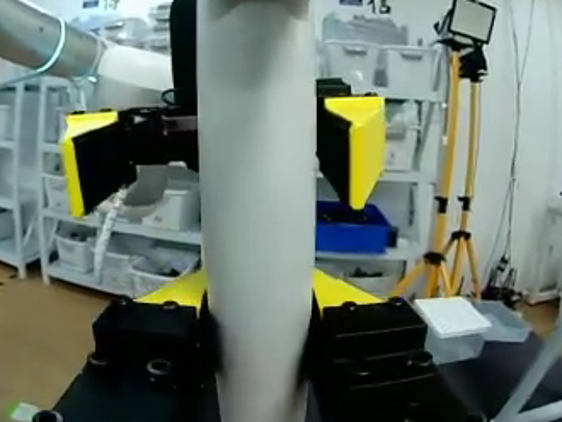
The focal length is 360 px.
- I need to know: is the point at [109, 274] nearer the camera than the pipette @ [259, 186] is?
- no
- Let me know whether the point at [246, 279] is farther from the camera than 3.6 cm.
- yes
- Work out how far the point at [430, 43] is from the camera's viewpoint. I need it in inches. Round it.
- 83 in
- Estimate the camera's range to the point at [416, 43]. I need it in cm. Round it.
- 211 cm
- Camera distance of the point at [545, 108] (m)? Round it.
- 2.14 m
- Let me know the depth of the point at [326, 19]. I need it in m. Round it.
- 2.12 m
